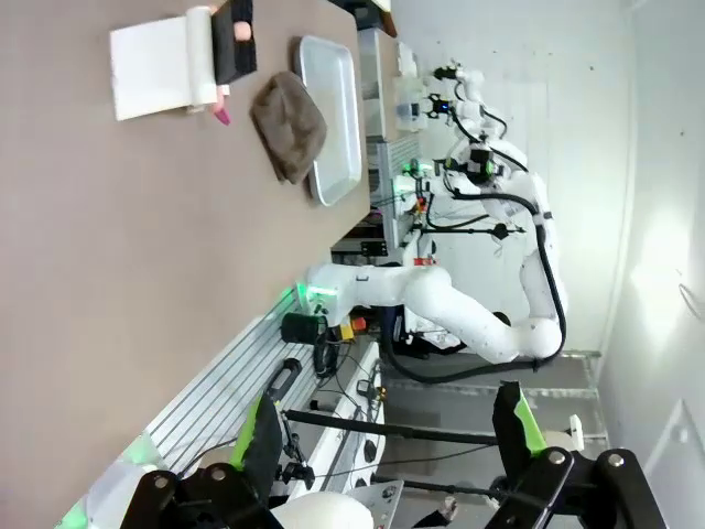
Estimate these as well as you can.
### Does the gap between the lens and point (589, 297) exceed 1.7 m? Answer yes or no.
yes

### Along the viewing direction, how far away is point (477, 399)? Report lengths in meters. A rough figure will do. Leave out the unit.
3.60

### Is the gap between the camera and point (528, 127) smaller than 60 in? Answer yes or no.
no

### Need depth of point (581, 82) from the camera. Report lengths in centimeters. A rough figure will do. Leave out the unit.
286

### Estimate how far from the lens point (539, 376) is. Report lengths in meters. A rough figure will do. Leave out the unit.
3.71

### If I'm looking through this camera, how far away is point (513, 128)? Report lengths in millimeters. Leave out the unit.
3232

